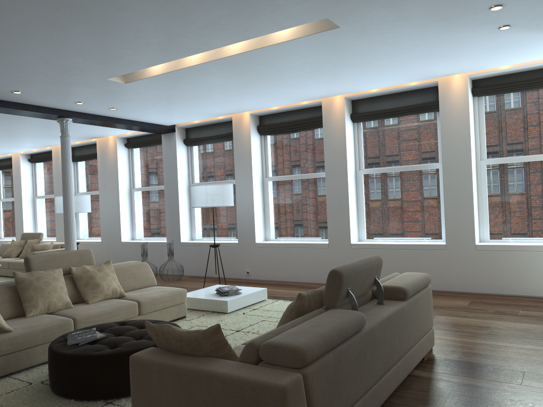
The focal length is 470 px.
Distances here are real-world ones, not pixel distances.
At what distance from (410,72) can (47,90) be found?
4761 millimetres

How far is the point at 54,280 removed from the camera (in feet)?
15.9

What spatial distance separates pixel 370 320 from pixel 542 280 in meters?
4.14

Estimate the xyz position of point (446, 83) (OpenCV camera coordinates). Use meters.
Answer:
(2.46, -1.68, 6.62)

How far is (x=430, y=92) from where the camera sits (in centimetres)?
702

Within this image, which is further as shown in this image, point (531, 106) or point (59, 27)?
point (531, 106)

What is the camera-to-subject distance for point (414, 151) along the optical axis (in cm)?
725

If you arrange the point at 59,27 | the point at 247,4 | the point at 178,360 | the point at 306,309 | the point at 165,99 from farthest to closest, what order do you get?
the point at 165,99
the point at 59,27
the point at 247,4
the point at 306,309
the point at 178,360

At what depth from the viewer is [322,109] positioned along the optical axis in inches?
302

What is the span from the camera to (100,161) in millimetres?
10741

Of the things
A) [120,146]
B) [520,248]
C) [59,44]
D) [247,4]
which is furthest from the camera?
[120,146]

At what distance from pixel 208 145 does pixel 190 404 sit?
752cm

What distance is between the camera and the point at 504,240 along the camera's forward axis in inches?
259

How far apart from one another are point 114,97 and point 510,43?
511cm

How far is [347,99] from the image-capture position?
24.8 ft

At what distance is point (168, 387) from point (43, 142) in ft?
32.3

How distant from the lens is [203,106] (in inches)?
301

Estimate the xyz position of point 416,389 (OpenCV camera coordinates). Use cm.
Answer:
(104, 133, 337)

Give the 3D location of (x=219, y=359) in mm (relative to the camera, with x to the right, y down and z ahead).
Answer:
(-268, 806, 2434)

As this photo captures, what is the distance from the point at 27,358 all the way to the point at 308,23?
4003 millimetres

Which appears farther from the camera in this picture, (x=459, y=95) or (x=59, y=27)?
(x=459, y=95)

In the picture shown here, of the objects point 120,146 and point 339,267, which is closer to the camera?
point 339,267

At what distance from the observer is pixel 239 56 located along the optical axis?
515 centimetres
